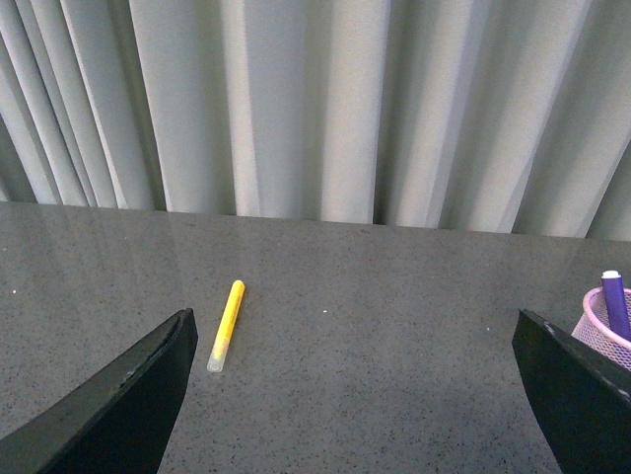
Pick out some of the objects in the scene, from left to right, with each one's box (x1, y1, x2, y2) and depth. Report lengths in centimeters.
gray curtain: [0, 0, 631, 240]; 59.8 cm
yellow marker: [207, 280, 245, 371]; 39.5 cm
pink mesh basket: [572, 287, 631, 370]; 34.6 cm
purple marker: [601, 271, 631, 341]; 36.2 cm

